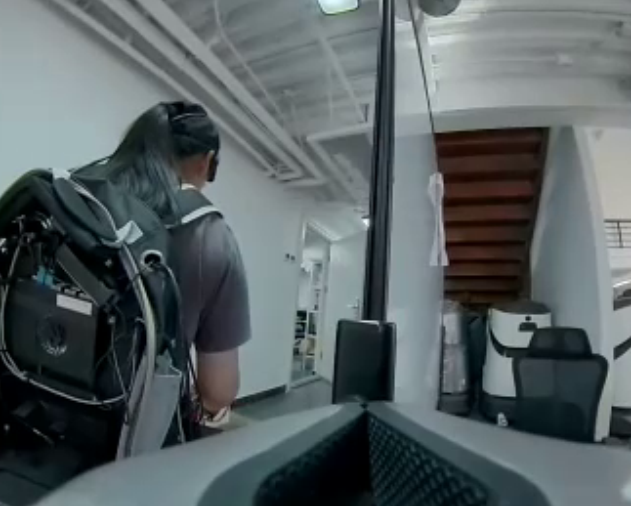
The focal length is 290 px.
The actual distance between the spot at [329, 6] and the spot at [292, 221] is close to 2.4m.
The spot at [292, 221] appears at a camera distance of 3.4m.
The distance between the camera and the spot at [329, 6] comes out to 1.2m.
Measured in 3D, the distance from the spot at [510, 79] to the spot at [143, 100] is 2.6m.
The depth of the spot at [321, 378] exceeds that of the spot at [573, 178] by 1.9m.
